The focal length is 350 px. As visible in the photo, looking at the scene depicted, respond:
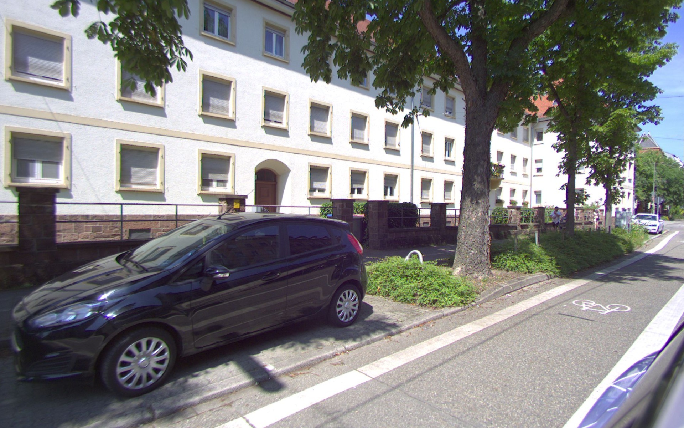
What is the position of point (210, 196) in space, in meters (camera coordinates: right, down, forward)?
(-5.08, -0.52, 14.17)

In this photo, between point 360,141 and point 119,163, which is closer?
point 119,163

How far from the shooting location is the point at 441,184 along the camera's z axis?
2469cm

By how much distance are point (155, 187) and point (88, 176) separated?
6.70 ft

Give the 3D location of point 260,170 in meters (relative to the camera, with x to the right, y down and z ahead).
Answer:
(-3.57, -1.78, 16.49)

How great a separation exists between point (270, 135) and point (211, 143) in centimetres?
280

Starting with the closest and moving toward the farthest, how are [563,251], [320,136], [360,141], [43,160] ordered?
[563,251] < [43,160] < [320,136] < [360,141]

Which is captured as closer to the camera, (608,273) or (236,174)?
(608,273)

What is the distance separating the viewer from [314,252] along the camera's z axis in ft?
14.2

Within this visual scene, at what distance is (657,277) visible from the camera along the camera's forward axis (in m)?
8.15

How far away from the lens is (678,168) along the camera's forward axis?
2832 inches

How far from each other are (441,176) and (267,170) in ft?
43.8

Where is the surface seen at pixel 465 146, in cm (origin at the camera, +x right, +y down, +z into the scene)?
(293, -140, 809)

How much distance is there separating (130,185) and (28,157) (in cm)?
281

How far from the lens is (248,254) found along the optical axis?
4630mm

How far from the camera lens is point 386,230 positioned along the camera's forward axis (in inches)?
473

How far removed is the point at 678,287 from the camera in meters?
7.08

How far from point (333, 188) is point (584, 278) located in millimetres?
12095

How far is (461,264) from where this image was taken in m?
7.68

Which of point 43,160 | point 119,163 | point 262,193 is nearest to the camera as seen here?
point 43,160

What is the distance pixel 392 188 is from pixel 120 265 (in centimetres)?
1946

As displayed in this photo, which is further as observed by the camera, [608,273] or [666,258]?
[666,258]

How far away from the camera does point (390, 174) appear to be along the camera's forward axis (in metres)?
21.4
